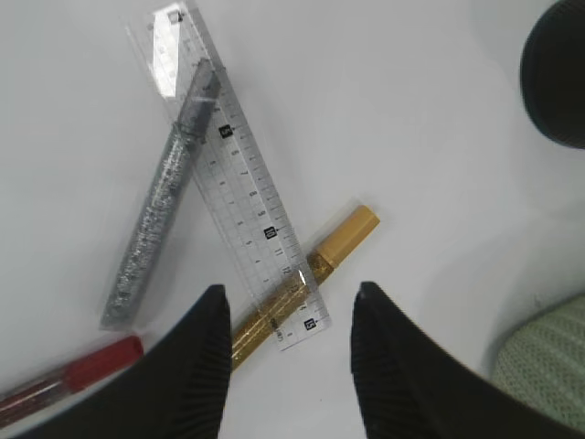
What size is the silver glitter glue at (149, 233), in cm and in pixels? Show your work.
Real size: about 12.7 cm
Edge pixels: (114, 329), (212, 68)
Size in the image = sqrt((212 - 114)^2 + (329 - 68)^2) = 279 px
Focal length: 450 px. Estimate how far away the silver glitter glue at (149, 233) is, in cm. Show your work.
Depth = focal length * real size / size in the image = 450 * 12.7 / 279 = 20.5 cm
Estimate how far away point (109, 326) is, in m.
0.21
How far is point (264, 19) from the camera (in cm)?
20.3
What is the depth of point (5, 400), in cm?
20.4
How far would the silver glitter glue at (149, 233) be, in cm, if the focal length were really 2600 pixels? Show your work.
Depth = focal length * real size / size in the image = 2600 * 12.7 / 279 = 118.4 cm
